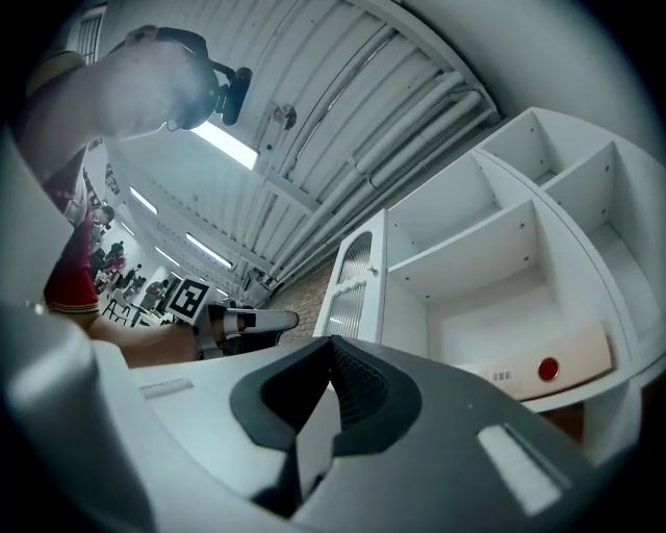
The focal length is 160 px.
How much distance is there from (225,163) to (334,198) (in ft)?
5.30

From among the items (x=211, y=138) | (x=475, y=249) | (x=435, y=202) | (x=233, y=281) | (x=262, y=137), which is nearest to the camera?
(x=475, y=249)

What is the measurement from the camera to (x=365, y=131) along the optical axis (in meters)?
1.13

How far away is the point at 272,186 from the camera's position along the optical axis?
154.6cm

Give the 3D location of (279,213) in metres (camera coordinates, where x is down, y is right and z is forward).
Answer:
(-0.685, -0.765, 2.103)

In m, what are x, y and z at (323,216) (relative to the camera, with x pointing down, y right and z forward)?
(-0.450, -0.102, 1.484)

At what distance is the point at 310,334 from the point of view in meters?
1.20

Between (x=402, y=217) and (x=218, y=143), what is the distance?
5.689 ft

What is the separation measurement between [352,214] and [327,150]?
692mm

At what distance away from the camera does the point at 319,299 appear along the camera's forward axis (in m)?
1.44

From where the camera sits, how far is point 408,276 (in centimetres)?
42.1

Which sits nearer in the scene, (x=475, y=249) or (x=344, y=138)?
(x=475, y=249)

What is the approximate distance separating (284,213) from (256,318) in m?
2.10

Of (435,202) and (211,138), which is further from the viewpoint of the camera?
(211,138)

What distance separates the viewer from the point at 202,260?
3840mm

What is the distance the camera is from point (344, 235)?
166.3 centimetres

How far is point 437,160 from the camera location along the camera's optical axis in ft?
2.93

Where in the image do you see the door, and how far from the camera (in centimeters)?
[354, 276], 53.1 centimeters
